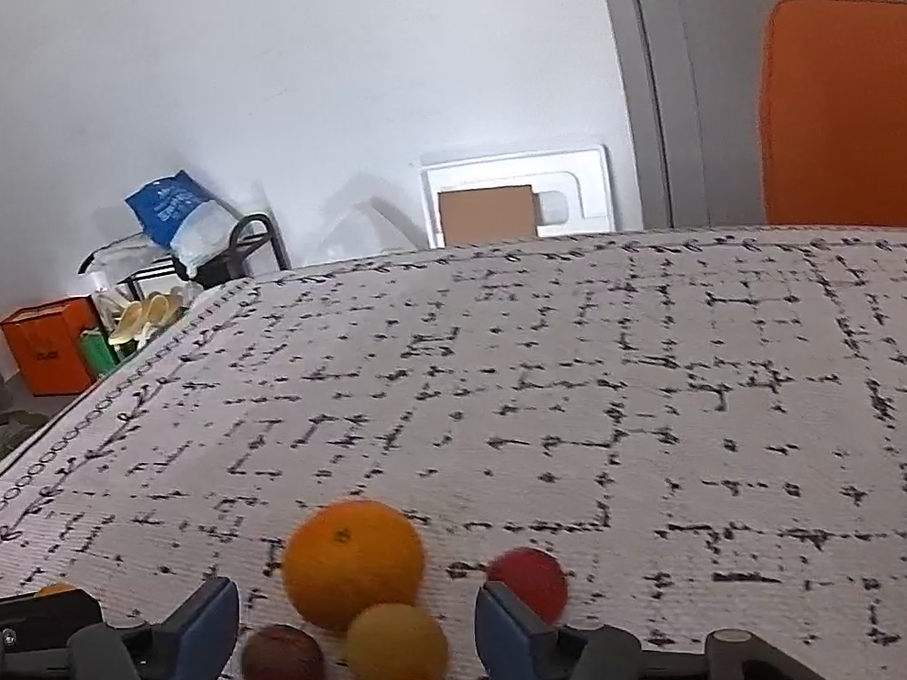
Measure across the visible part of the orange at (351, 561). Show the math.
True span ≈ 4.2 cm
Opposite edges: (286, 590), (417, 534)
Span in the image = √((417 - 286)² + (590 - 534)²) = 142 px
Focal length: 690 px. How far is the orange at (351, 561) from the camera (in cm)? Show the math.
Distance = focal length × true span / span in the image = 690 × 4.2 / 142 = 20.4 cm
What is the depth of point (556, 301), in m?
0.35
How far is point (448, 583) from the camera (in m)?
0.21
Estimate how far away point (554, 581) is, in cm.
18.0
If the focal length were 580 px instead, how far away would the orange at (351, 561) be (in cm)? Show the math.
Distance = focal length × true span / span in the image = 580 × 4.2 / 142 = 17.2 cm
